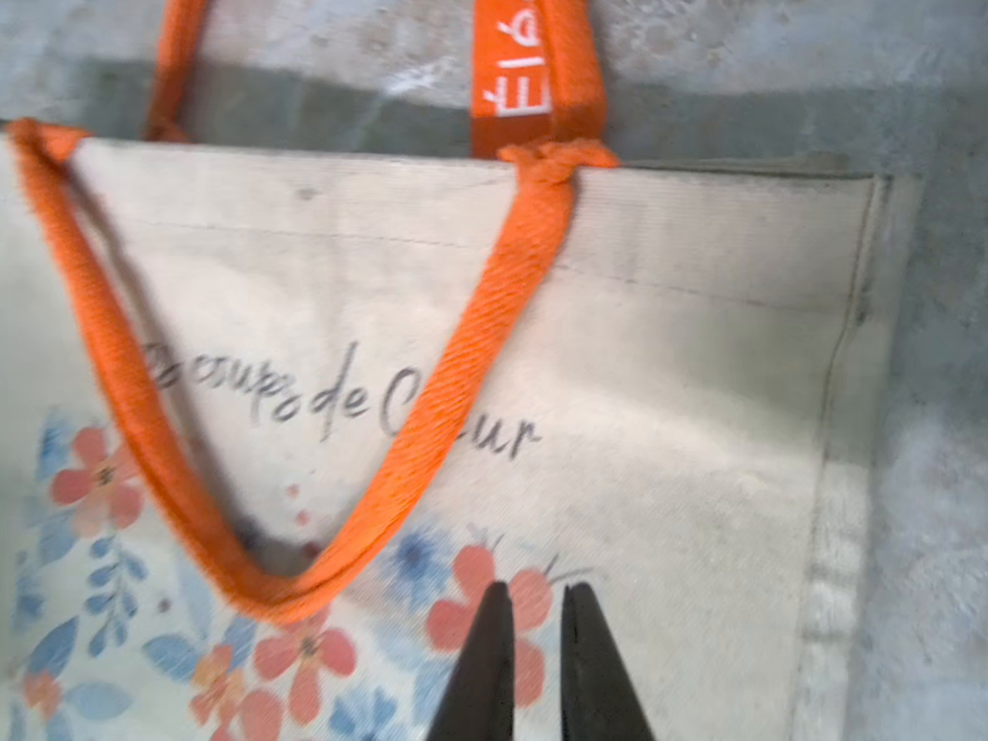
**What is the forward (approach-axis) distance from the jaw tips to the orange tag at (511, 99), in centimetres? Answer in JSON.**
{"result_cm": 12.5}

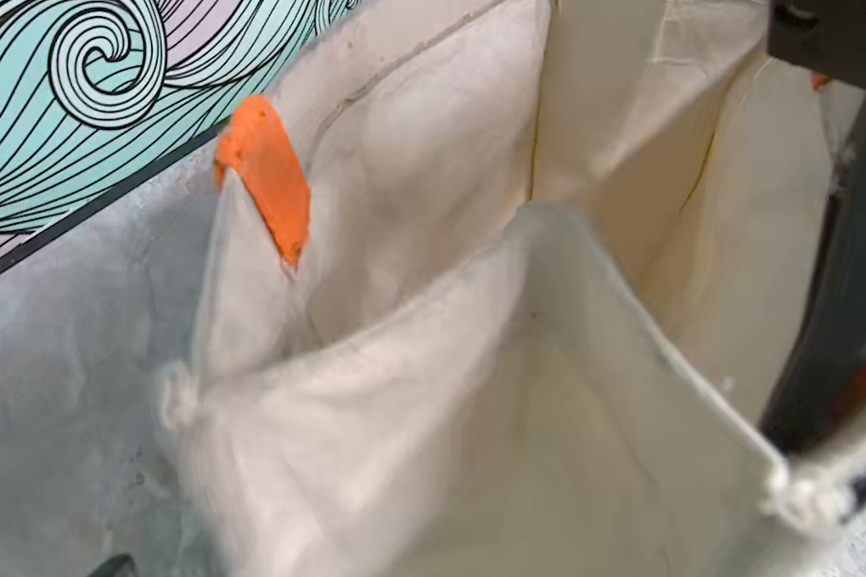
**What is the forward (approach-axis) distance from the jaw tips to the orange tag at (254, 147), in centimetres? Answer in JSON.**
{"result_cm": 8.1}

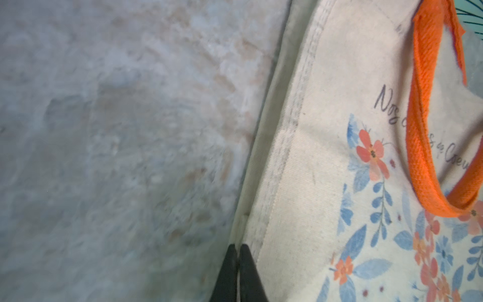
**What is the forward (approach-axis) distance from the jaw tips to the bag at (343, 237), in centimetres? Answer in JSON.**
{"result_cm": 2.1}

